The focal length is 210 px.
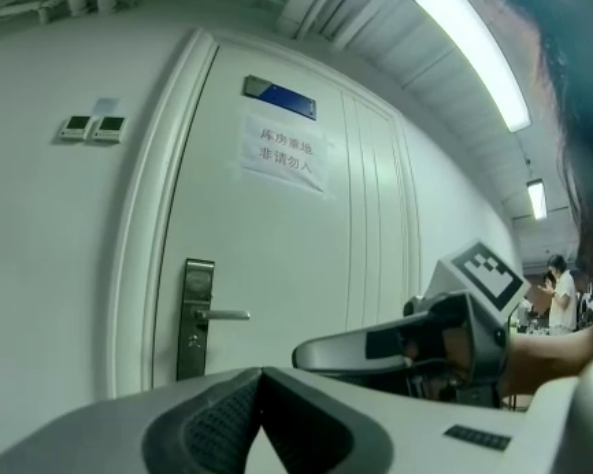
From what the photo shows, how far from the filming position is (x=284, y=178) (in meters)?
0.633

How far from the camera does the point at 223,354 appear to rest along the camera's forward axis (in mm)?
438

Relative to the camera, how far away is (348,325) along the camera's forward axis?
0.644 m

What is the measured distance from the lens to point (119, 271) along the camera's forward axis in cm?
34.7

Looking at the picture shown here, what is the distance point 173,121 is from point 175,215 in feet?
0.933

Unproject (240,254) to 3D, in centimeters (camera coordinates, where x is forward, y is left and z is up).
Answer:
(51.8, 14.4, -4.3)

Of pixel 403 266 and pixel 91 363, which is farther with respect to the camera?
pixel 403 266

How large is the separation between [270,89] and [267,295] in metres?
0.717

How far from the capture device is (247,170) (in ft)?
1.899

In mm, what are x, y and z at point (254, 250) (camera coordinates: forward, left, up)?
(538, 112, -33)

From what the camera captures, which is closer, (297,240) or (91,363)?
(91,363)

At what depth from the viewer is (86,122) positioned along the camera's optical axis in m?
0.369

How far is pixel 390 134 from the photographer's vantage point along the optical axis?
1003 mm

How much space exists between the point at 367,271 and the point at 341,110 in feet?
2.234

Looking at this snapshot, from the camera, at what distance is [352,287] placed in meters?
0.681

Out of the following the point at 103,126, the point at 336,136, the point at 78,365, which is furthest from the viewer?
the point at 336,136

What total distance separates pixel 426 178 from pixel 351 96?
0.597m

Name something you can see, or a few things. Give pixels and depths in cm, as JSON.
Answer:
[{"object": "lock plate", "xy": [193, 321], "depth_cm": 41.4}, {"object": "paper sign", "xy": [285, 150], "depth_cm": 66.0}]
